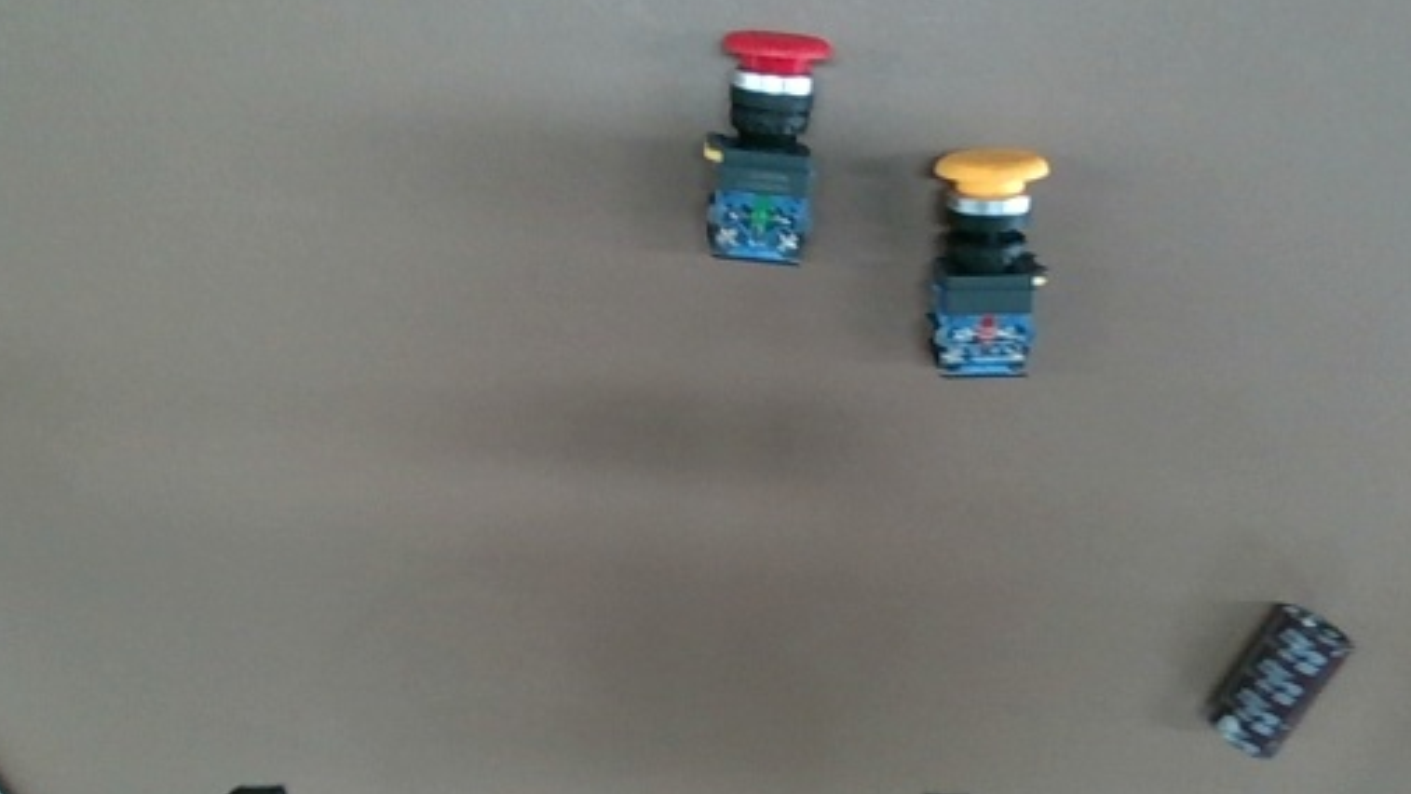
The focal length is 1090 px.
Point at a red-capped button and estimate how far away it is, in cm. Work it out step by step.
Pixel: (769, 54)
Opposite edges: (727, 53), (831, 53)
Size in the image = 831 - 727 = 104 px
True size ≈ 3.6 cm
Depth = focal length × true size / size in the image = 1090 × 3.6 / 104 = 37.7 cm
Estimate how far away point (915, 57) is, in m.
0.393
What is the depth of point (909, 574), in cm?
46.8
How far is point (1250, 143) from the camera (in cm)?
39.8
